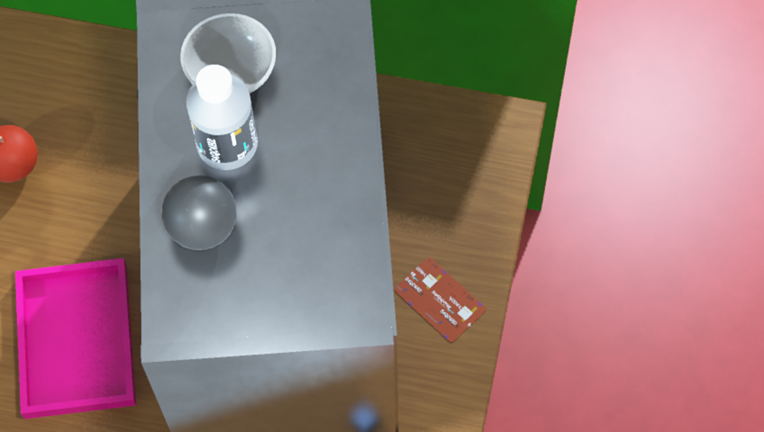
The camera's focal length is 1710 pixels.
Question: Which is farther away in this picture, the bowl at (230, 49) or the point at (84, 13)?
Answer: The point at (84, 13).

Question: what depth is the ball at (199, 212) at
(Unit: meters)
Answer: 1.47 meters.

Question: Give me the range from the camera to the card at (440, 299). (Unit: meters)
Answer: That's 1.80 meters.

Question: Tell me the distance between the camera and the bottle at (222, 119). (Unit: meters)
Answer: Close to 1.47 meters.

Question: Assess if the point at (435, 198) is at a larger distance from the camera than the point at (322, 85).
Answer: yep

